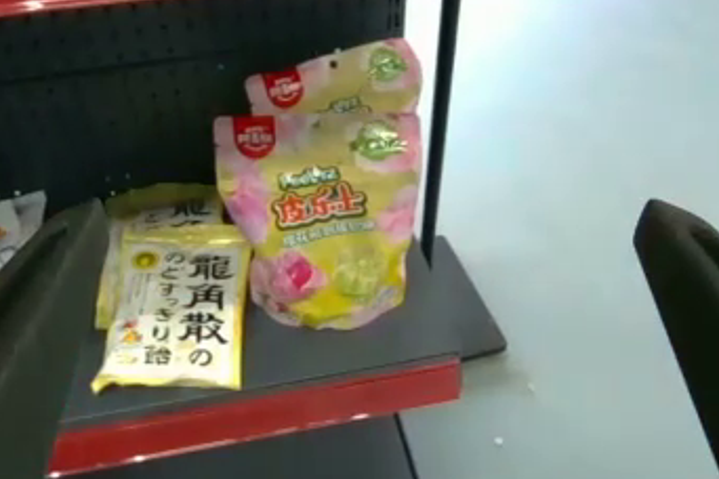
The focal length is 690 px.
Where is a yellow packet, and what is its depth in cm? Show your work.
Location: (175, 335)
Endpoints: (118, 305), (242, 315)
Size in pixels = sqrt((242 - 118)^2 + (315 - 305)^2) = 124 px
Physical size: about 11.7 cm
Distance = focal length * physical size / size in pixels = 690 * 11.7 / 124 = 65.1 cm
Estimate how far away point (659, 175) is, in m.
1.539
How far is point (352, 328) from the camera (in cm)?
65.9
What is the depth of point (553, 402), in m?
1.170
